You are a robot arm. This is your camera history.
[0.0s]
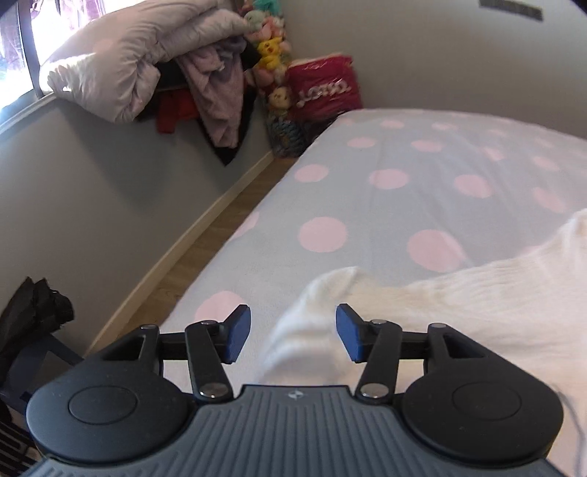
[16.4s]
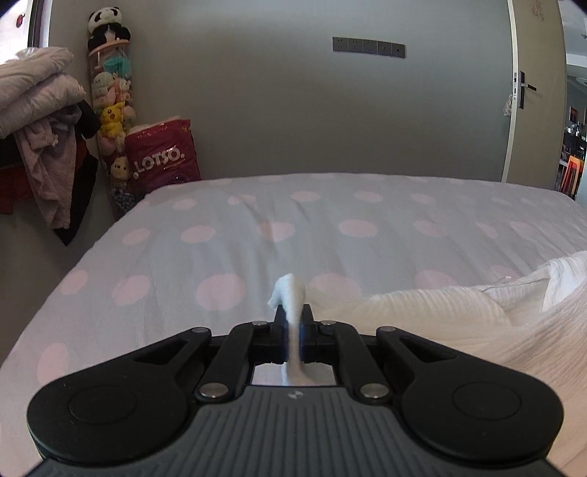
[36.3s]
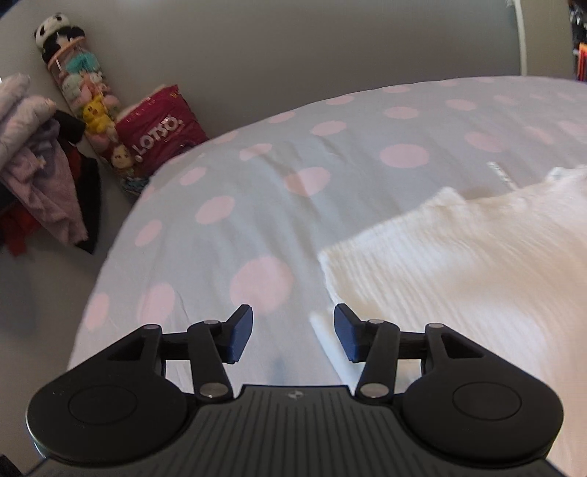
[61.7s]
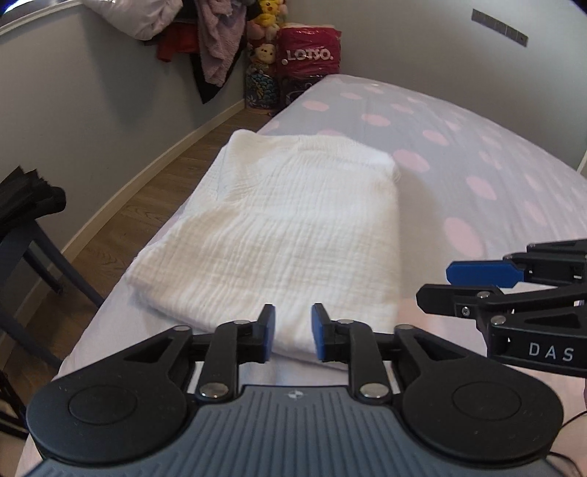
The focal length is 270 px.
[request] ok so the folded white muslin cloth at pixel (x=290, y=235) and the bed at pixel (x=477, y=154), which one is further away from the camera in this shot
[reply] the bed
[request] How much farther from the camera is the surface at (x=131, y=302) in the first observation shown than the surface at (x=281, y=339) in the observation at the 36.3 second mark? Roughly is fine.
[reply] 78 cm
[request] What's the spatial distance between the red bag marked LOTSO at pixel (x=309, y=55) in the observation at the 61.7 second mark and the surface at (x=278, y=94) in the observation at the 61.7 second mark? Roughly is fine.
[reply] roughly 38 cm
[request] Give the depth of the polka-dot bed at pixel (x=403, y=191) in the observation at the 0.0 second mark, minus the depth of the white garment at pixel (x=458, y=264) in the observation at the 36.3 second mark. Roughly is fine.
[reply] 19 cm
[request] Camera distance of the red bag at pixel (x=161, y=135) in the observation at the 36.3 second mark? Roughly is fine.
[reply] roughly 115 cm
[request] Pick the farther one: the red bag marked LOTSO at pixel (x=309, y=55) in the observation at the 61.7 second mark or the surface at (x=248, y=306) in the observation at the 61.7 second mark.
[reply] the red bag marked LOTSO at pixel (x=309, y=55) in the observation at the 61.7 second mark
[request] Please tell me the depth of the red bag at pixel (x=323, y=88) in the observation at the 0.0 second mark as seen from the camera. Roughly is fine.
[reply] roughly 132 cm
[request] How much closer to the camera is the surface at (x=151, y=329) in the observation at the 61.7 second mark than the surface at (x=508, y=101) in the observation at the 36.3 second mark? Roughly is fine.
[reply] 20 cm
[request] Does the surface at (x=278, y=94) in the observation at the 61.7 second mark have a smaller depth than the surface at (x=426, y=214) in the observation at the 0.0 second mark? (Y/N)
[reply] N
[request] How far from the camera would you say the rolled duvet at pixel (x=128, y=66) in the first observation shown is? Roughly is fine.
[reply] roughly 58 cm
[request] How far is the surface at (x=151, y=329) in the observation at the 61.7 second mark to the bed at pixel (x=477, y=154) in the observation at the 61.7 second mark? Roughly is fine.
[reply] roughly 74 cm
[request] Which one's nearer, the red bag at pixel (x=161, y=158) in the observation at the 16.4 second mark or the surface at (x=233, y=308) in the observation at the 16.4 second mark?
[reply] the surface at (x=233, y=308) in the observation at the 16.4 second mark
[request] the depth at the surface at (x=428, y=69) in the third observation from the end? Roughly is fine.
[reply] roughly 124 cm
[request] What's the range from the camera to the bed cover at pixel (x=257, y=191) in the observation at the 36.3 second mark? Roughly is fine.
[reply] roughly 41 cm
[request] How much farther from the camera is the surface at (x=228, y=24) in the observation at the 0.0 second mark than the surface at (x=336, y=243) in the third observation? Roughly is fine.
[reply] 56 cm
